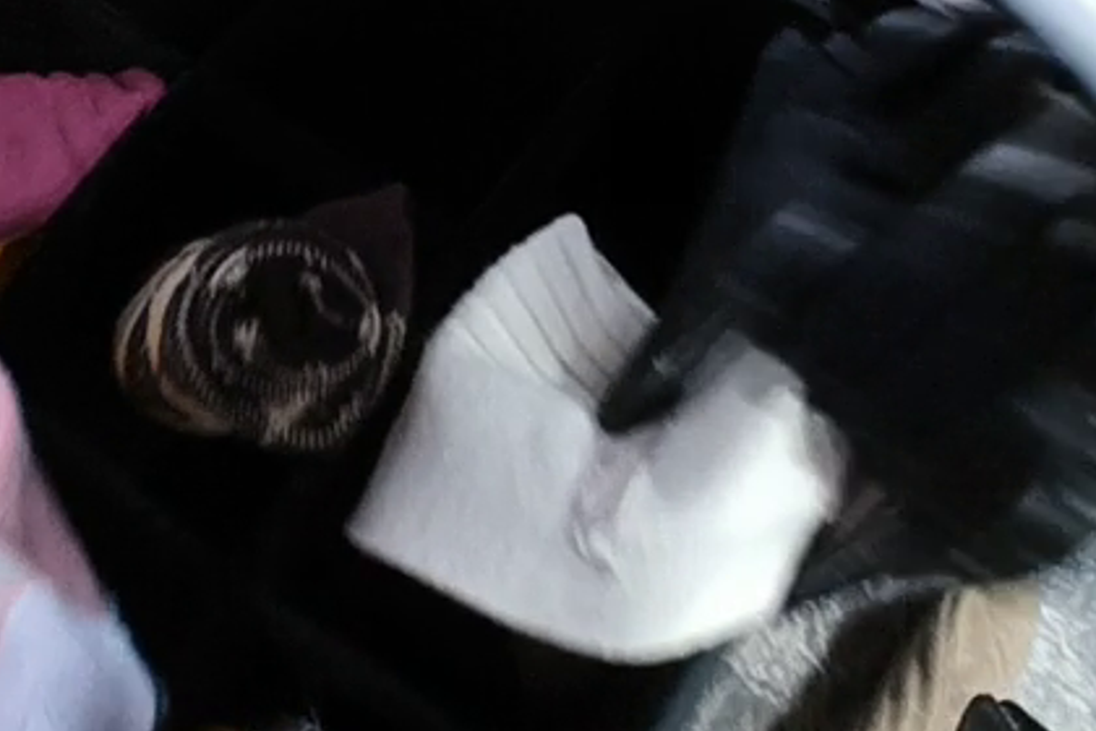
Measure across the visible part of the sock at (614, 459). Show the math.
Actual span ≈ 7.5 cm
Opposite edges: (424, 360), (799, 556)
Apparent span = √((799 − 424)² + (556 − 360)²) = 423 px
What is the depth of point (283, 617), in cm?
15.0
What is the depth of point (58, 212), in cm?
17.1
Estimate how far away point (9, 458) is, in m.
0.128
